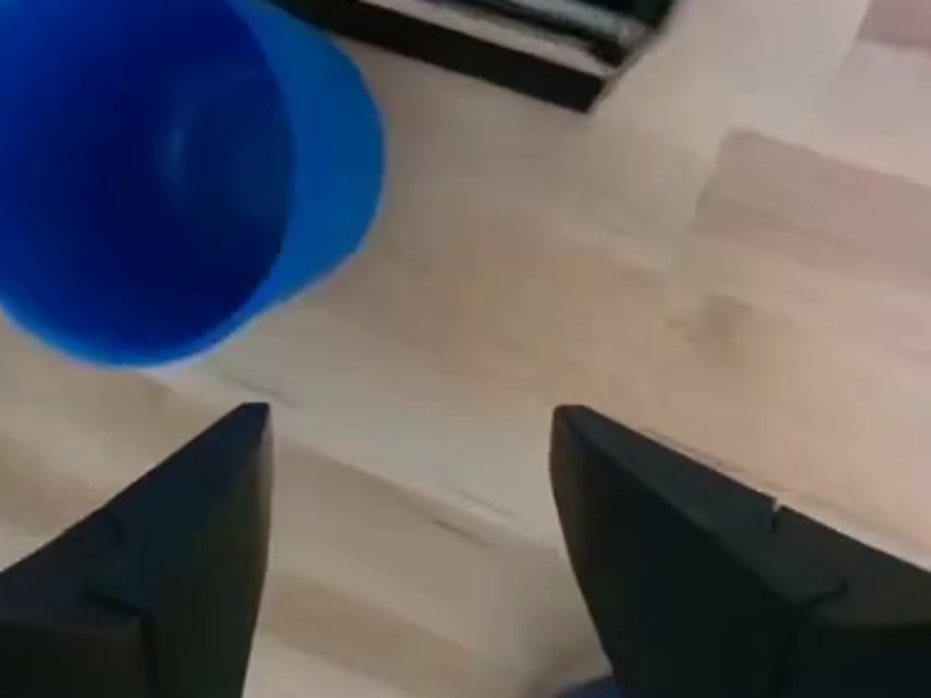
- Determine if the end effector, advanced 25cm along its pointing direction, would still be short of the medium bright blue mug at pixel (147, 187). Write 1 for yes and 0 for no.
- 0
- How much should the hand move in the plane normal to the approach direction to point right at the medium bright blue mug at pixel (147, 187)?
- Move the gripper 7.4cm left and 0.3cm up.
